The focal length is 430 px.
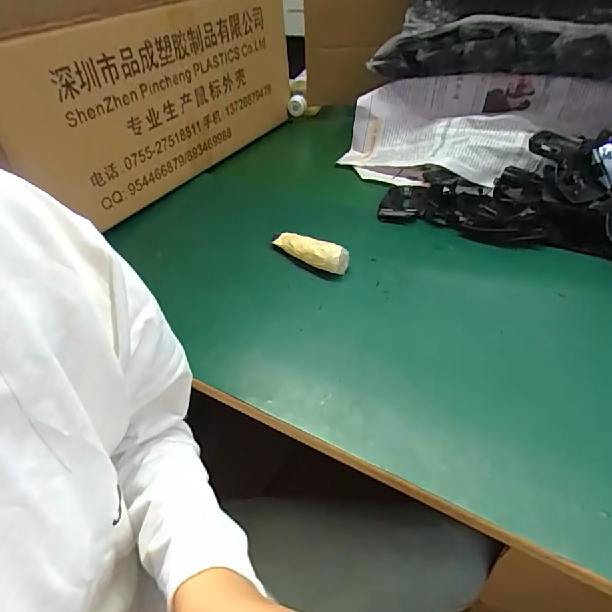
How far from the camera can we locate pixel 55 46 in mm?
421

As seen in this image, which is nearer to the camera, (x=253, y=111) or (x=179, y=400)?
(x=179, y=400)

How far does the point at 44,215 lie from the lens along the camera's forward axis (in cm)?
21.0

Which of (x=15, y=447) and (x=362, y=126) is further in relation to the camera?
(x=362, y=126)

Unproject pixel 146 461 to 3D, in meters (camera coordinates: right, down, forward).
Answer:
(-0.114, 0.111, 0.309)

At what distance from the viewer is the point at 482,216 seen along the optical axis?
1.564 feet

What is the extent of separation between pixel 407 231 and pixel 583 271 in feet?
0.56

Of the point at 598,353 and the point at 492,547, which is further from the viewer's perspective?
the point at 492,547

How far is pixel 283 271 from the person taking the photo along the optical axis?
452 mm

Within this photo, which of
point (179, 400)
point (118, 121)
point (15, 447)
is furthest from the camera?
point (118, 121)

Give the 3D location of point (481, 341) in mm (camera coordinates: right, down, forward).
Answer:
(168, 34, 417)

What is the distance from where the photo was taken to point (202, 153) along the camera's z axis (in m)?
0.63

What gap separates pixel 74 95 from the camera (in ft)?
1.51

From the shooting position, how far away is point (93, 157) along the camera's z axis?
19.43 inches

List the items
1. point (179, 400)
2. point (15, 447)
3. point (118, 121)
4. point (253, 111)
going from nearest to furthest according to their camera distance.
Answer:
point (15, 447)
point (179, 400)
point (118, 121)
point (253, 111)

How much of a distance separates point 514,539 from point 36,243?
1.003ft

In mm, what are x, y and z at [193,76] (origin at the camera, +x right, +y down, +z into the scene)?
(-154, -312, 589)

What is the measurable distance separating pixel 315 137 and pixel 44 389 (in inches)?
27.82

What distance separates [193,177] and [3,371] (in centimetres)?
49.5

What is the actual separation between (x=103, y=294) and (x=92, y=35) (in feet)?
1.21

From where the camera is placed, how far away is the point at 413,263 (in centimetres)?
44.0

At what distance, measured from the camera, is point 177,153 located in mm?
594

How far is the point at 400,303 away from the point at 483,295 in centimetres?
7.9
